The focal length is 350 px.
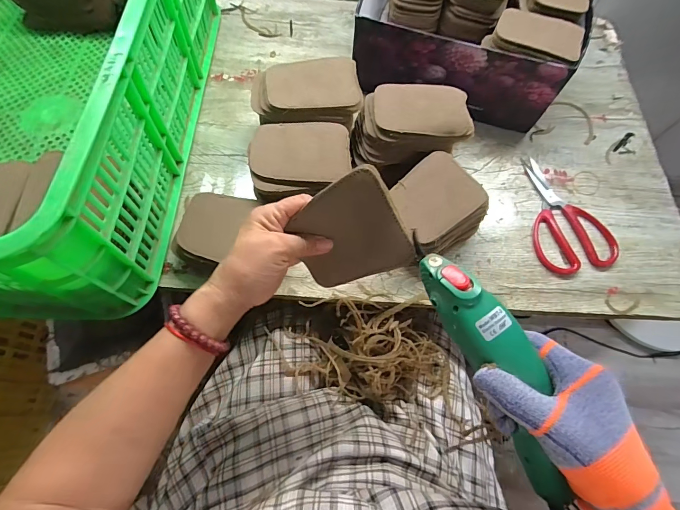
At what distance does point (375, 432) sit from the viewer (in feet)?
1.323

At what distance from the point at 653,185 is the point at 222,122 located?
68.5 centimetres

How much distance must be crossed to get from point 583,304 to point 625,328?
765mm

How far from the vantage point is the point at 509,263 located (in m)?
0.483

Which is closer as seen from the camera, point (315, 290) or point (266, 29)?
point (315, 290)

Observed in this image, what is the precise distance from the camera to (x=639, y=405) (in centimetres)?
94.2

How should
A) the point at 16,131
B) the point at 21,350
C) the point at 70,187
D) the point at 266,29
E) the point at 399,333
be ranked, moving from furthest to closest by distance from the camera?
the point at 21,350, the point at 266,29, the point at 16,131, the point at 399,333, the point at 70,187

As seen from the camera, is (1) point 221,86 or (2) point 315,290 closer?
(2) point 315,290

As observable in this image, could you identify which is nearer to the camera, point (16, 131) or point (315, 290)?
point (315, 290)

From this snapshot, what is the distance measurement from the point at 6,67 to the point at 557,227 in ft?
2.952

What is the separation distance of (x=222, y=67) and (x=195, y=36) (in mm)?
67

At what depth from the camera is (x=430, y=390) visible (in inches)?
18.35

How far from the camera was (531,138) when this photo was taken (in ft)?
1.906

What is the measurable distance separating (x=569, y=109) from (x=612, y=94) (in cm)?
9.6

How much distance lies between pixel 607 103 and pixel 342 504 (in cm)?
73.8

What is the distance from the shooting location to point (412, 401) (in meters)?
0.463

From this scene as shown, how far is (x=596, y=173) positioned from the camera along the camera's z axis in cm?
55.7

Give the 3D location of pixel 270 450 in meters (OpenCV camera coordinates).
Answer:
(-0.077, 0.216, 0.392)

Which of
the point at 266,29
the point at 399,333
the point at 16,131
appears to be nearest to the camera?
the point at 399,333

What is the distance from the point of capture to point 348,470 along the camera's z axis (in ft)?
1.236

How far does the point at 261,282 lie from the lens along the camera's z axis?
303mm

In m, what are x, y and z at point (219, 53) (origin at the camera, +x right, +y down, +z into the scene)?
(-0.213, -0.354, 0.623)

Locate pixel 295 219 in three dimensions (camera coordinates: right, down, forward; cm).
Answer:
(-4.1, -3.2, 32.4)
